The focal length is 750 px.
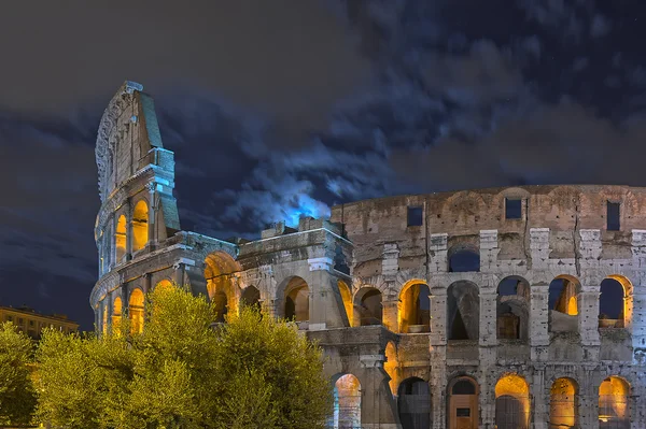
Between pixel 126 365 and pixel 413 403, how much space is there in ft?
49.1

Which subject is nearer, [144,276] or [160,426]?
[160,426]

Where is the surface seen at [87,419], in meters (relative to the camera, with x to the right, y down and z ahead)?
(-8.09, 7.07, 25.95)

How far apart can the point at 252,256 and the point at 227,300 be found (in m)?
3.22

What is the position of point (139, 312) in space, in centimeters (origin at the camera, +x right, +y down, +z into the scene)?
(-950, 507, 3906)

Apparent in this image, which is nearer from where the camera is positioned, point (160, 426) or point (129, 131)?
point (160, 426)

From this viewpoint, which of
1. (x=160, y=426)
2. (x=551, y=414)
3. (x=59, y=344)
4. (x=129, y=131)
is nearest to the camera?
(x=160, y=426)

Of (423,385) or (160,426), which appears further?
(423,385)

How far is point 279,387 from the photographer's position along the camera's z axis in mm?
24719

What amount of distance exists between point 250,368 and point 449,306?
1414 centimetres

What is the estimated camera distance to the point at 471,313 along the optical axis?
119 feet

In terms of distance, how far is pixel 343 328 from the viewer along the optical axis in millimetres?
31719

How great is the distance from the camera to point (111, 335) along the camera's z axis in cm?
2708

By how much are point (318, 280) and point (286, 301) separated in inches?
256

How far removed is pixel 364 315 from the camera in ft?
123

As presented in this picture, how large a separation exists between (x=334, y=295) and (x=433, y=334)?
16.4 ft

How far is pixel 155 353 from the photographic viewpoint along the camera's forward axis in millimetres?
24094

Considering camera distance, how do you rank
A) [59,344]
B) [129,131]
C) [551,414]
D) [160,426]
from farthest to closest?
[129,131], [551,414], [59,344], [160,426]

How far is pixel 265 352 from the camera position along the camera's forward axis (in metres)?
24.9

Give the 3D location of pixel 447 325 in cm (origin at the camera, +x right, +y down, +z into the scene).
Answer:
(568, 507, 3450)

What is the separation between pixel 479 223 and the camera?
34.8m

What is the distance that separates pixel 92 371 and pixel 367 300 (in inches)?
642

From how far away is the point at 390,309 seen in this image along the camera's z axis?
35.5 metres
